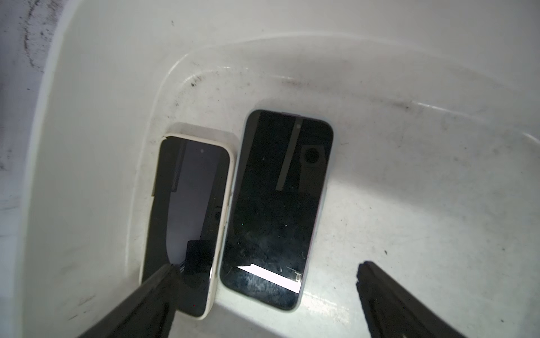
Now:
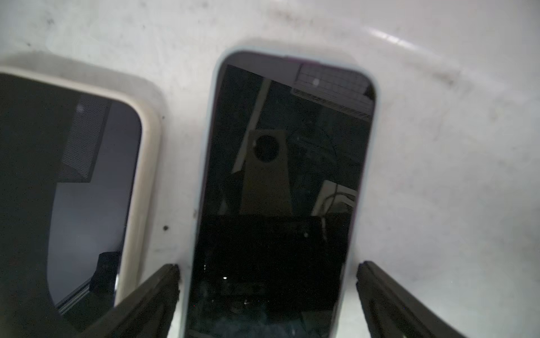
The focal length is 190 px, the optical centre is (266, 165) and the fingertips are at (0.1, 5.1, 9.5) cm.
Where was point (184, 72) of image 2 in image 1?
[239, 121]
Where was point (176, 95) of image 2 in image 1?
[235, 134]
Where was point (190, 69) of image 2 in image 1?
[242, 119]
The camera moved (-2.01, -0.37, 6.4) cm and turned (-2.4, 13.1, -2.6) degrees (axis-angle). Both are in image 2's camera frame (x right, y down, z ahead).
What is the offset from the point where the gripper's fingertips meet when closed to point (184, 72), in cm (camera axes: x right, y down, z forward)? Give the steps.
Match in image 1: (239, 121)
Lens distortion: small
With the camera's turn undone = (239, 121) rotated by (2.4, -13.1, 2.6) degrees = (194, 107)
Disparity in y = 107 − 72 = 35 px
Pixels from centre = 107 − 165 = -58 px
Depth = (focal length × move down − pixels from centre × move ahead) / disparity = (190 × (-0.37) − (-58) × 6.4) / 35 = (-70.3 − (-371.2)) / 35 = 300.9 / 35 = 8.6 cm
Right of the camera ≈ -3.7 cm
Down from the camera ≈ -3.9 cm
From the fingertips = (right, down, depth) − fingertips = (-3.7, -3.9, 8.6) − (0.1, 5.1, 9.5) = (-3.8, -9.0, -0.9) cm
Between the fingers? no
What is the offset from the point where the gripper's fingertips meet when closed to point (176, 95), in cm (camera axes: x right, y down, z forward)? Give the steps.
Match in image 1: (235, 134)
Lens distortion: small
With the camera's turn undone = (235, 134) rotated by (2.4, -13.1, 2.6) degrees = (189, 121)
Disparity in y = 121 − 95 = 26 px
Pixels from centre = 121 − 165 = -44 px
Depth = (focal length × move down − pixels from centre × move ahead) / disparity = (190 × (-0.37) − (-44) × 6.4) / 26 = (-70.3 − (-281.6)) / 26 = 211.3 / 26 = 8.1 cm
Right of the camera ≈ -3.9 cm
Down from the camera ≈ -2.8 cm
From the fingertips = (right, down, depth) − fingertips = (-3.9, -2.8, 8.1) − (0.1, 5.1, 9.5) = (-4.0, -7.9, -1.4) cm
Between the fingers? no
